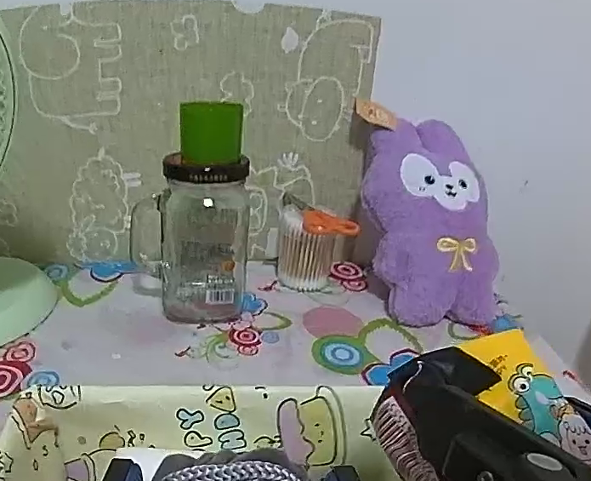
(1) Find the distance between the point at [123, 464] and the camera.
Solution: 93 millimeters
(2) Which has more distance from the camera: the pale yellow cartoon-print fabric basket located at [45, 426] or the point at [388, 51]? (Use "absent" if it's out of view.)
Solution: the point at [388, 51]
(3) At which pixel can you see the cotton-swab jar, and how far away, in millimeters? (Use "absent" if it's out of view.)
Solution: [304, 255], 521 millimeters
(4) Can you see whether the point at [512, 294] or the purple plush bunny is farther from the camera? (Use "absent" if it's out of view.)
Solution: the point at [512, 294]
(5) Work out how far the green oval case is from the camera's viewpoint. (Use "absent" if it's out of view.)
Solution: absent
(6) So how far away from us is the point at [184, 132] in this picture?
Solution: 411 millimeters
